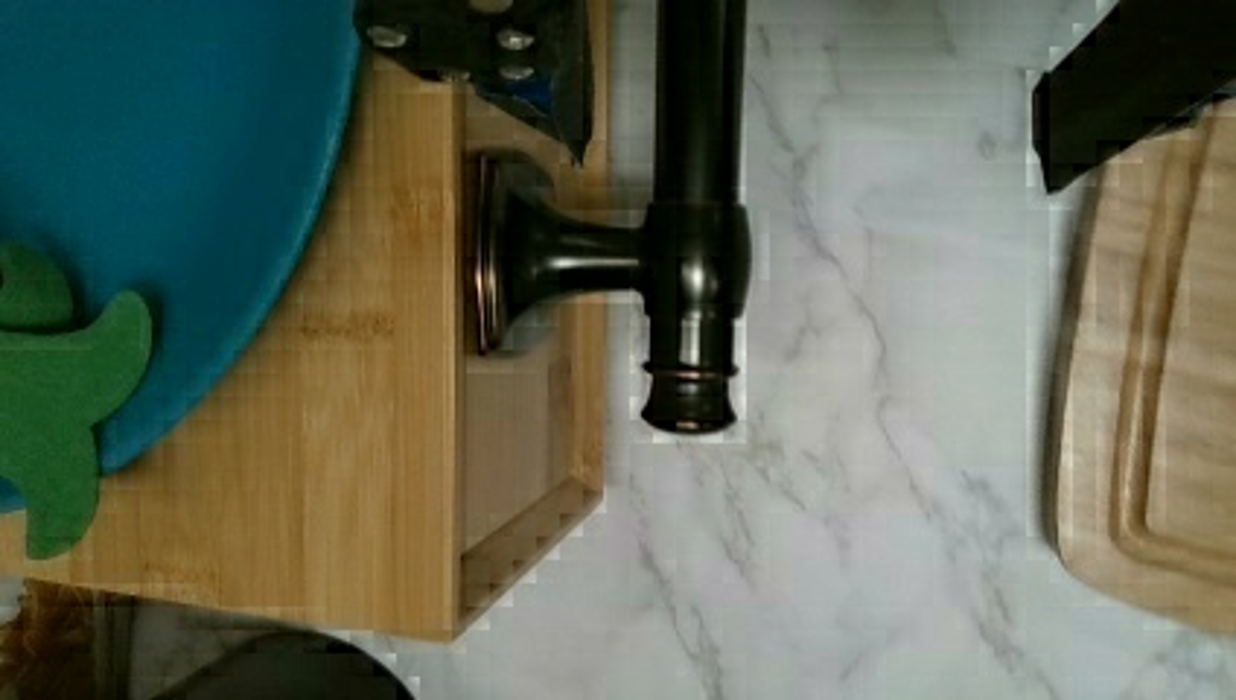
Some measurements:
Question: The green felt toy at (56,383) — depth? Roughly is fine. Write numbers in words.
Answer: one hundred eighty-three millimetres

